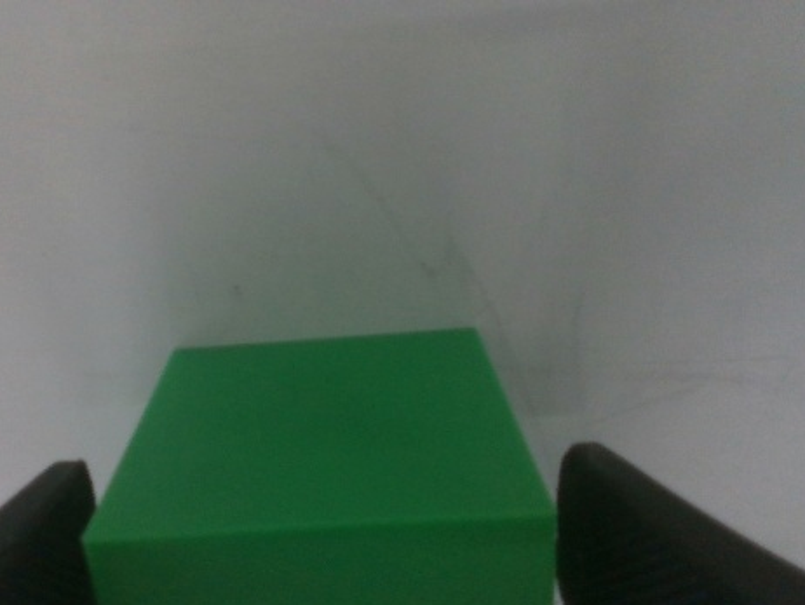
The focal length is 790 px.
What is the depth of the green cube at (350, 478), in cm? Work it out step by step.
True size: about 5.4 cm
Edges: (112, 478), (541, 478)
Size in pixels = 541 - 112 = 429 px
Distance = focal length * true size / size in pixels = 790 * 5.4 / 429 = 9.9 cm
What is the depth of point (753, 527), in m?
0.142
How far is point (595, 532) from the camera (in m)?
0.103
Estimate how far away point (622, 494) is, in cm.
9.7
